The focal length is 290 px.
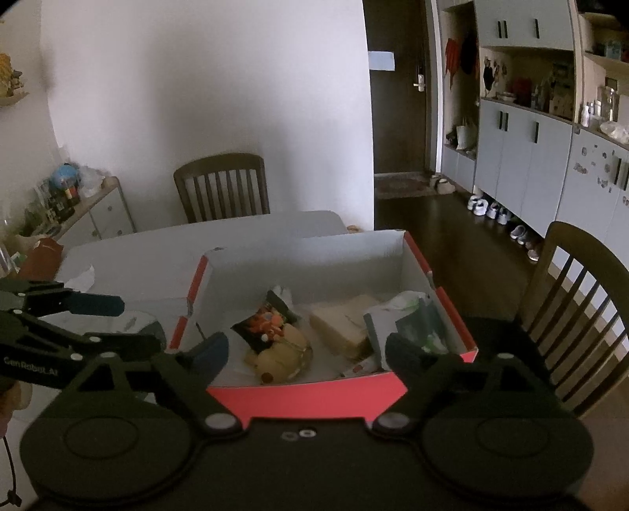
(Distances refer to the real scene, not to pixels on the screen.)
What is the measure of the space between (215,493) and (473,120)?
3076 mm

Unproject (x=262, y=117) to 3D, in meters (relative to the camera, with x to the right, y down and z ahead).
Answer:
(-0.204, -0.665, 1.157)

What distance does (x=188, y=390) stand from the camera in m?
0.068

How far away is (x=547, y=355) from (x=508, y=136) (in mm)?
1746

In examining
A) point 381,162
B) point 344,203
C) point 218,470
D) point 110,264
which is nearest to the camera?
point 218,470

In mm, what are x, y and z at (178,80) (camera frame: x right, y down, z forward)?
(-573, -826, 998)

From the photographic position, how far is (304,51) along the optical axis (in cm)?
98.9

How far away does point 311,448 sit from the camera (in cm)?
4.9

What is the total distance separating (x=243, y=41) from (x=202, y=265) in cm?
111.2

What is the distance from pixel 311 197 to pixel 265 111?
47.1 centimetres

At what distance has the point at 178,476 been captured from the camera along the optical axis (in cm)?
3.7

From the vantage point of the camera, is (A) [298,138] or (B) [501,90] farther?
(B) [501,90]

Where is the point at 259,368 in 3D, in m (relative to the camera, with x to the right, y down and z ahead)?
(-0.054, 0.108, 0.307)

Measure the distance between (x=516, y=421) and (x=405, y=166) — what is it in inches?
127.21

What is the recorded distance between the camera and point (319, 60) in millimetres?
1018

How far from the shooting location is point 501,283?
1499 millimetres

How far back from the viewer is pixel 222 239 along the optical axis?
628 millimetres

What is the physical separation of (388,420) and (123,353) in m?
0.162

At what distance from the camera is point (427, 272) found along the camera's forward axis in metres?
0.308

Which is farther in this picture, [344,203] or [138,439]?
[344,203]

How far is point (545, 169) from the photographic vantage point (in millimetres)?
1318

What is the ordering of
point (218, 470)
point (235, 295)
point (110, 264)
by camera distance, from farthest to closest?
point (110, 264) → point (235, 295) → point (218, 470)

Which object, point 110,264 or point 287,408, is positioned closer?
point 287,408
